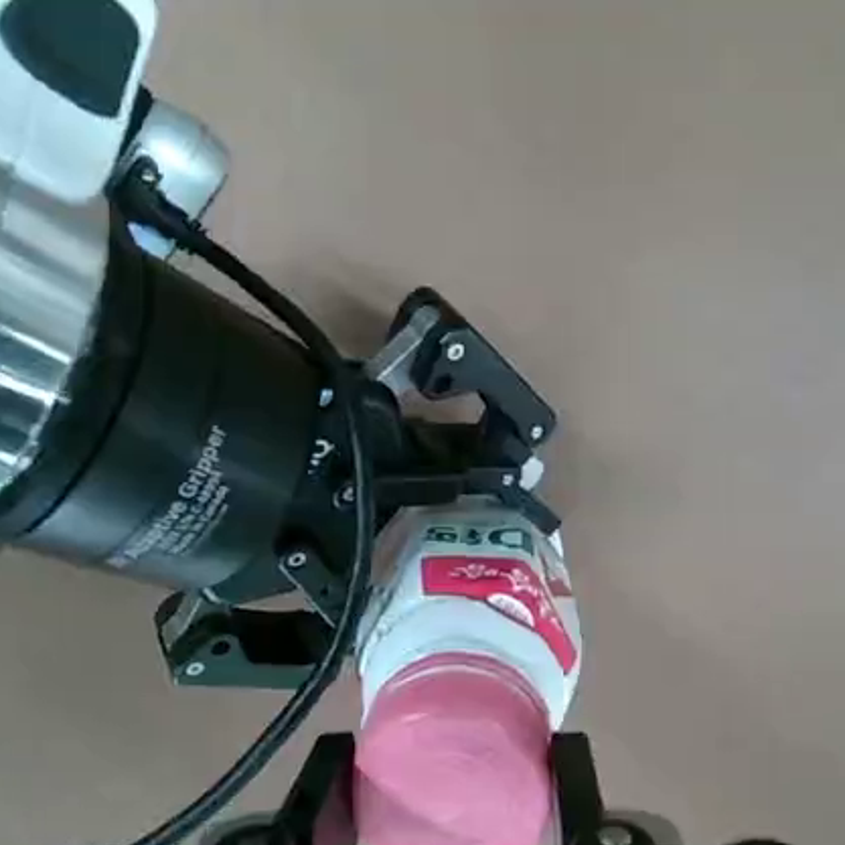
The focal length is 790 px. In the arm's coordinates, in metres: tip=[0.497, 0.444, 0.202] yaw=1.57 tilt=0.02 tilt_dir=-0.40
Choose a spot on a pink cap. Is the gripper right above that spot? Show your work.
Pink cap: pixel (450, 781)
Where the gripper would land: (458, 764)
Error right in the image ≈ 0.000 m
Error up in the image ≈ 0.001 m
Image right, in the arm's axes = (cos(yaw), sin(yaw)) = (cos(1.57), sin(1.57)) = (0.001, 1.000)
Image up, in the arm's axes = (-sin(yaw), cos(yaw)) = (-1.000, 0.001)
Move = error right × image right + error up × image up = 0.000 × (0.001, 1.000) + 0.001 × (-1.000, 0.001) = (-0.001, 0.000) m
Target = tip + move = (0.497, 0.444) + (-0.001, 0.000) = (0.496, 0.444) m
Length of the move = √((-0.001)² + 0.000²) = 0.001 m
Lined up (within 0.02 m)? 0.001 < 0.02, so yes
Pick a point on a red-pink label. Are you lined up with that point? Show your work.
Red-pink label: pixel (509, 586)
Where the gripper would land: (458, 764)
Error right in the image ≈ 0.011 m
Error up in the image ≈ 0.025 m
Image right, in the arm's axes = (cos(yaw), sin(yaw)) = (cos(1.57), sin(1.57)) = (0.001, 1.000)
Image up, in the arm's axes = (-sin(yaw), cos(yaw)) = (-1.000, 0.001)
Move = error right × image right + error up × image up = 0.011 × (0.001, 1.000) + 0.025 × (-1.000, 0.001) = (-0.025, 0.011) m
Target = tip + move = (0.497, 0.444) + (-0.025, 0.011) = (0.472, 0.455) m
Length of the move = √((-0.025)² + 0.011²) = 0.027 m
Lined up (within 0.02 m)? 0.027 ≥ 0.02, so no
